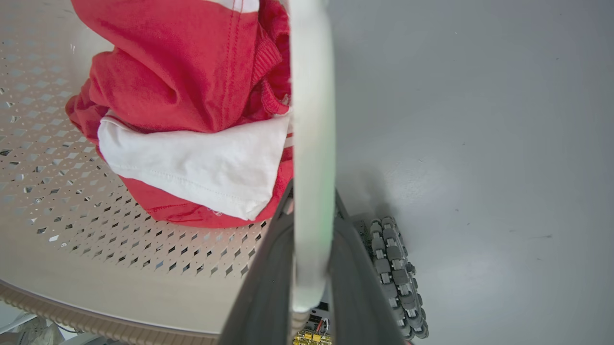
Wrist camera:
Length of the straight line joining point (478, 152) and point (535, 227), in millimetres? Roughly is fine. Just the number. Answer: 180
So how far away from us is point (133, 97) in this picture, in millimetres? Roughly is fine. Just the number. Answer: 171
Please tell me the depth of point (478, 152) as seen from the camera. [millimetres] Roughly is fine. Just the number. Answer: 365
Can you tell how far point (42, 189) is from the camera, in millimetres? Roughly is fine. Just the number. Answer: 220
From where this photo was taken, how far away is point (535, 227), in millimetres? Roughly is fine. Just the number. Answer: 388
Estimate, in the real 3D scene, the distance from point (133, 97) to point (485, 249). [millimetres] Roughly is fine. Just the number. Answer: 556
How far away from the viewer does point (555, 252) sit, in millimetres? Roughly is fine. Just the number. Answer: 391
